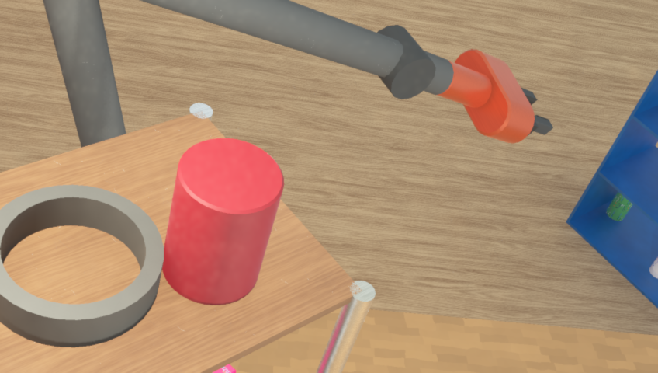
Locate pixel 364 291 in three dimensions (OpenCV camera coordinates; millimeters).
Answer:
(21, 63, 559)

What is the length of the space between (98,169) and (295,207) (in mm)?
1802

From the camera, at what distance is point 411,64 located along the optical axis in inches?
38.96

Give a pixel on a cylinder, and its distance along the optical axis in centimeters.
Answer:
(220, 220), 47.4 centimeters

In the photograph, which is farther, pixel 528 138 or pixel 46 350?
pixel 528 138

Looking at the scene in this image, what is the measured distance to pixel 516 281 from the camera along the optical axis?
93.55 inches

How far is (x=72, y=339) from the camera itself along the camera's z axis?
0.48 meters

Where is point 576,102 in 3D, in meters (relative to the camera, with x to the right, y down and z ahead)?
(0.813, -0.276, 3.029)

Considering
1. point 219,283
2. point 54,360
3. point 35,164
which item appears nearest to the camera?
point 54,360

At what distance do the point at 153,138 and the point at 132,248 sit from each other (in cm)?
10.0

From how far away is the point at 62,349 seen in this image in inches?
18.94

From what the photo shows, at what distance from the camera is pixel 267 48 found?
2834mm

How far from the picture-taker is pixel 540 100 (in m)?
2.98

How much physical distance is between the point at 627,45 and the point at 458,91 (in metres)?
2.51

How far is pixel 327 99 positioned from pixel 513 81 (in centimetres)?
160.0

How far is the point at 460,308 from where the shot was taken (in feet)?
7.43

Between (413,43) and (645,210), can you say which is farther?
(645,210)

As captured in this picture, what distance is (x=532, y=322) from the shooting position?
2288mm
